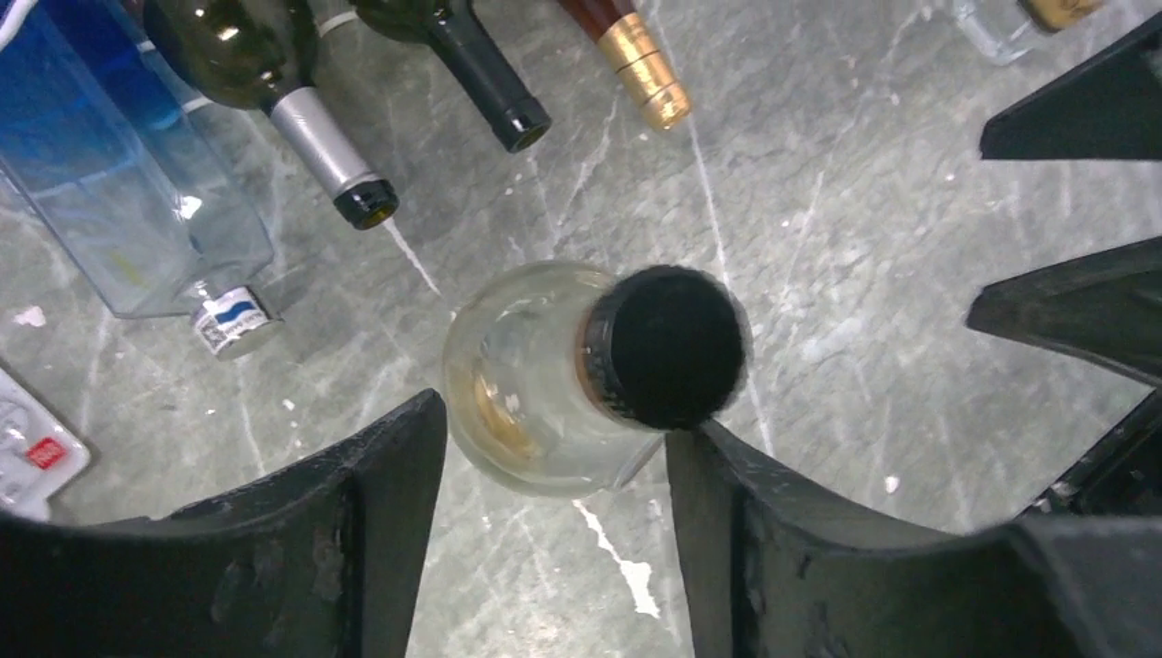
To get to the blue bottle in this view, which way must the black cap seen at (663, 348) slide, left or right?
left

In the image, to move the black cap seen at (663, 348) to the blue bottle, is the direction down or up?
up

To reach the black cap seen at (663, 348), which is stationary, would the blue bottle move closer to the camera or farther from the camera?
closer

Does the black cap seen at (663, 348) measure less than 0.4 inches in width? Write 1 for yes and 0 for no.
0

